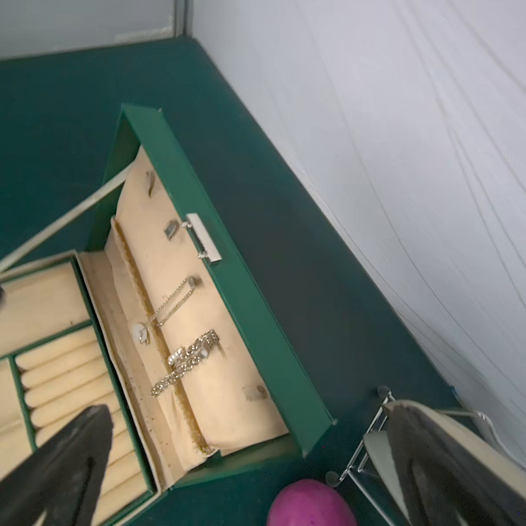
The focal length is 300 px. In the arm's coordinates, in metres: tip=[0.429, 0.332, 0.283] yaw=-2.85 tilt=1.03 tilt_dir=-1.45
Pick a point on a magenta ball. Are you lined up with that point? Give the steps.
Magenta ball: at (307, 505)
Spot straight below the gripper: (185, 440)
Error right in the image ≈ 0.119 m
Error up in the image ≈ -0.046 m
Image right, in the arm's axes = (cos(yaw), sin(yaw)) = (cos(-2.85), sin(-2.85)) = (-0.958, -0.287)
Image up, in the arm's axes = (-sin(yaw), cos(yaw)) = (0.287, -0.958)
Move = error right * image right + error up * image up = 0.119 * (-0.958, -0.287) + (-0.046) * (0.287, -0.958) = (-0.127, 0.010) m
New position = tip + move = (0.429, 0.332) + (-0.127, 0.010) = (0.302, 0.342) m
Distance to move = sqrt((-0.127)^2 + 0.010^2) = 0.127 m
Lined up (within 0.02 m)? 0.127 >= 0.02, so no
